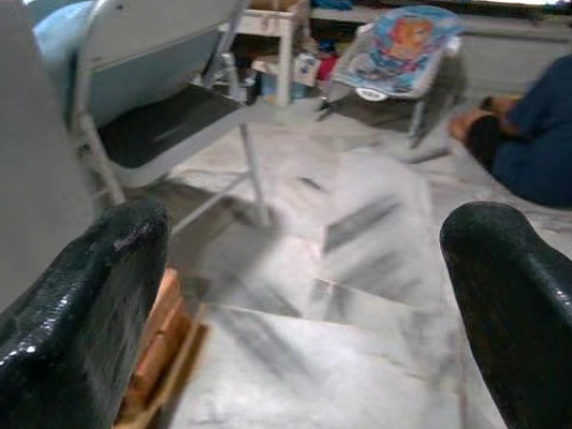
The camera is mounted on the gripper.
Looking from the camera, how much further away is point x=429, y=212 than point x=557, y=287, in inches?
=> 49.4 inches
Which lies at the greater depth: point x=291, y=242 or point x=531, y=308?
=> Point x=291, y=242
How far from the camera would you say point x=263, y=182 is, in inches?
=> 55.6 inches
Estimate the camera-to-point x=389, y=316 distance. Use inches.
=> 40.4 inches
